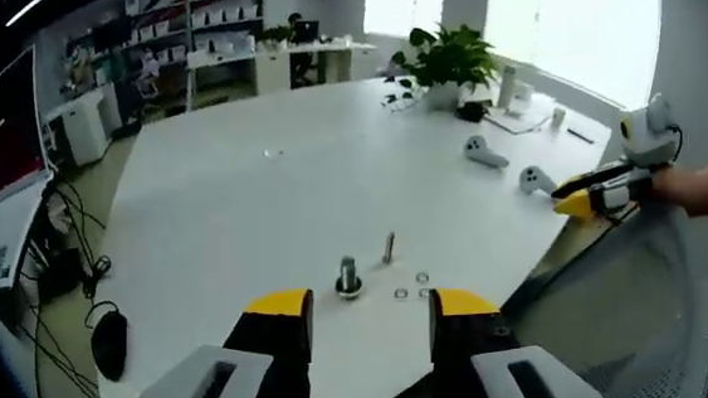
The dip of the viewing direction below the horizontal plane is 38 deg.
